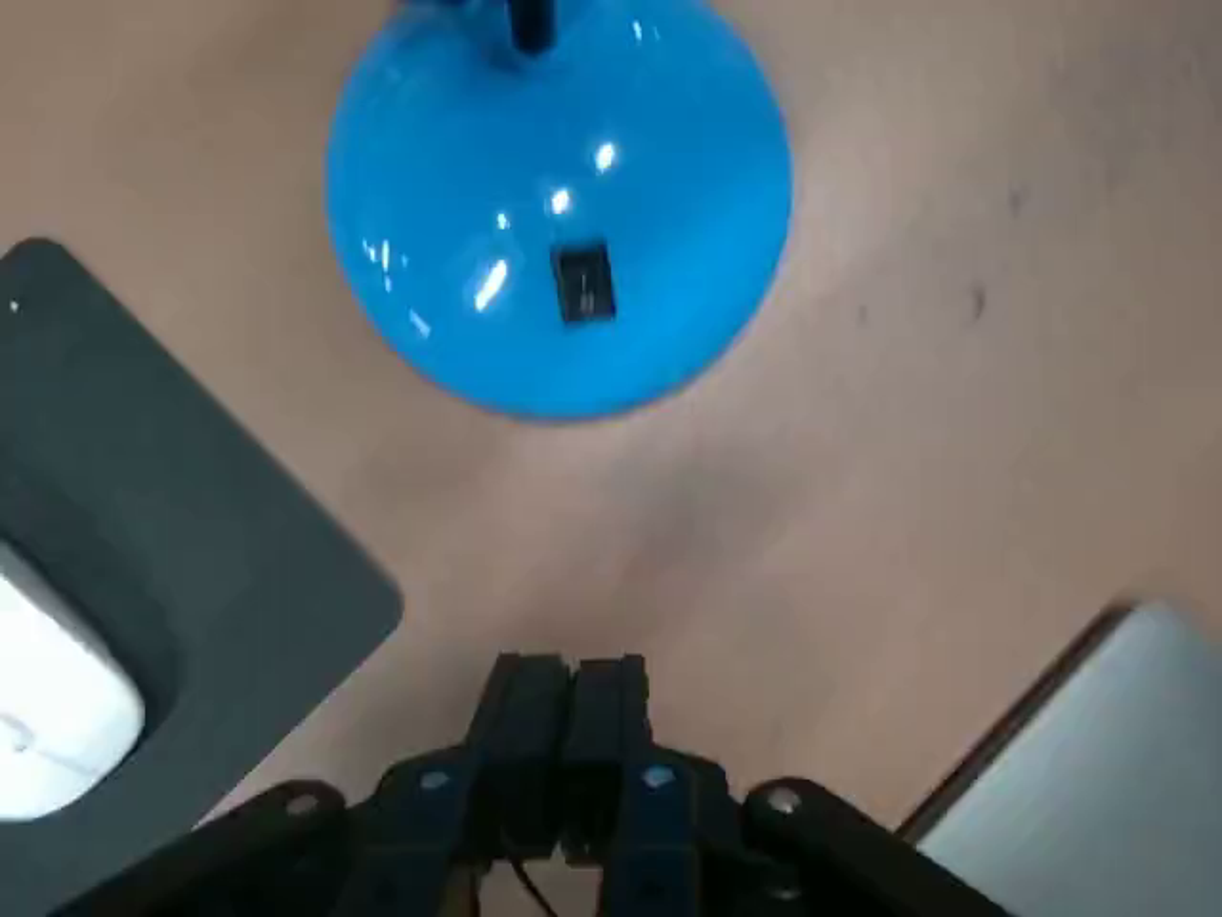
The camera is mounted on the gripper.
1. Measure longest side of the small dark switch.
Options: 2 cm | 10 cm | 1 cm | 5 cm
2 cm
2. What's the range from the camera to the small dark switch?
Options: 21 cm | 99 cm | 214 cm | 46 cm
21 cm
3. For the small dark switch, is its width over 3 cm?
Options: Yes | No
No
